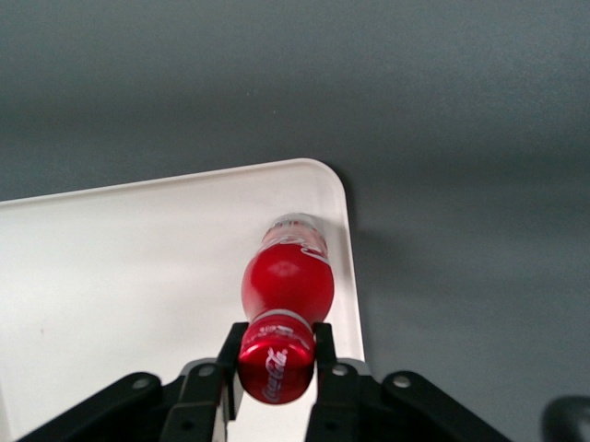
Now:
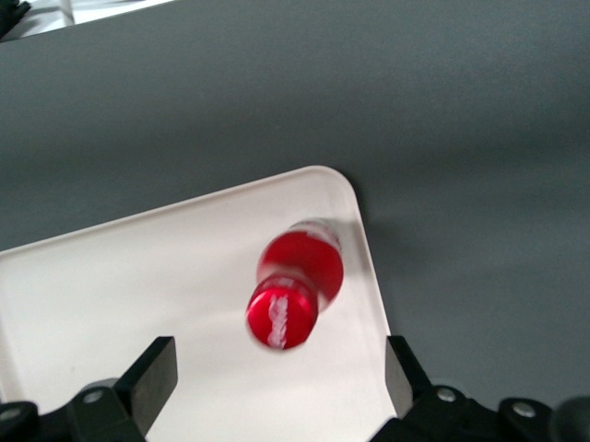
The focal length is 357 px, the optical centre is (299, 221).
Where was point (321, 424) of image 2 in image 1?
[281, 420]
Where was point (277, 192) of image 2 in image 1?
[266, 181]
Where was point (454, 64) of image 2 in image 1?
[470, 68]
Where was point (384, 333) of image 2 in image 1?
[357, 339]
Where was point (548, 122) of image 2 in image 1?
[562, 143]
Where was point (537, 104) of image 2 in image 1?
[553, 122]
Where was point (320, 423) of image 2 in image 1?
[280, 418]
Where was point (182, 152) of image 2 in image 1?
[172, 126]
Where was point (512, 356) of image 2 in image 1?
[484, 380]
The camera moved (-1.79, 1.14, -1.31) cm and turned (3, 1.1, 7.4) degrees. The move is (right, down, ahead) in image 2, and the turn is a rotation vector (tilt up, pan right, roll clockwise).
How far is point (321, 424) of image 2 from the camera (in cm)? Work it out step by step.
In image 1: (281, 420)
Lens distortion: small
With the camera's turn undone = (281, 420) rotated by (-3, -1.1, -7.4) degrees = (301, 446)
Shift in y = 446 - 424 = 22 px
Pixels from centre = 446 - 221 = 225 px
Depth = (focal length * move down - pixels from centre * move ahead) / shift = (357 * 1.14 - 225 * (-1.31)) / 22 = (406.98 - (-294.75)) / 22 = 701.73 / 22 = 31.9 cm
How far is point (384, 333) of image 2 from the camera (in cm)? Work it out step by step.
In image 1: (357, 339)
Lens distortion: small
With the camera's turn undone = (357, 339) rotated by (-3, -1.1, -7.4) degrees = (367, 351)
Shift in y = 351 - 333 = 18 px
Pixels from centre = 351 - 221 = 130 px
Depth = (focal length * move down - pixels from centre * move ahead) / shift = (357 * 1.14 - 130 * (-1.31)) / 18 = (406.98 - (-170.3)) / 18 = 577.28 / 18 = 32.1 cm
